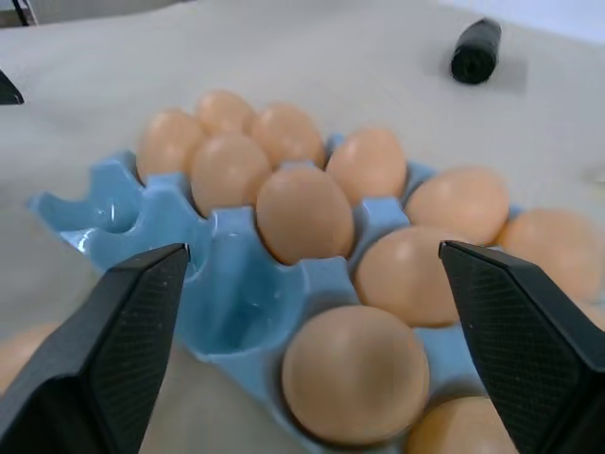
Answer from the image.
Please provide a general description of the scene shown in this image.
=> A tray partly filled with brown eggs rests on a pale surface, with some of its compartments left empty. Two dark gripper fingers extend into the view from the lower left and lower right. A small black cylindrical object lies on the surface in the background.
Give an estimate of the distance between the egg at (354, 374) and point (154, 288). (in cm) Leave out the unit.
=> 5.9
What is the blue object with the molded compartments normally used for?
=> Holding and storing eggs
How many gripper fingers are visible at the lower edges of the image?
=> Two gripper fingers
